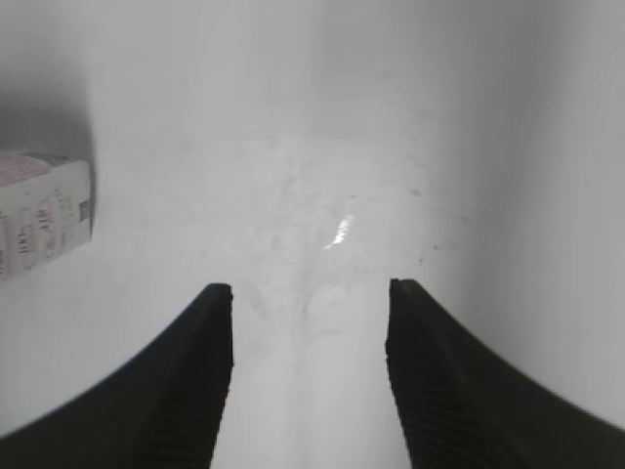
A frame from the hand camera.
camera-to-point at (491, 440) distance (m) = 0.061
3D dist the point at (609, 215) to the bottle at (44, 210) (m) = 0.285
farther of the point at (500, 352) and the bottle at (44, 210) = point at (500, 352)
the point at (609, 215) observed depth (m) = 0.249
